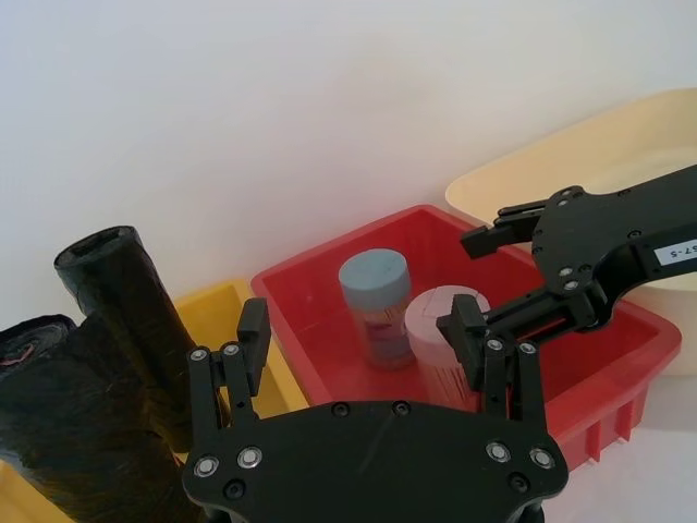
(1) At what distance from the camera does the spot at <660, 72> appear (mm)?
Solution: It's roughly 532 millimetres from the lens.
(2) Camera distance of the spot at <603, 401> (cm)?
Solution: It's about 20 centimetres away.
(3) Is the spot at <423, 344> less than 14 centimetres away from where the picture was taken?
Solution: no
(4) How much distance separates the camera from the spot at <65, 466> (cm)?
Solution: I'd estimate 16 centimetres.
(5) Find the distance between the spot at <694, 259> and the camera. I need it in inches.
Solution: 7 inches.
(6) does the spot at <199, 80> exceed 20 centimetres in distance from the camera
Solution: yes
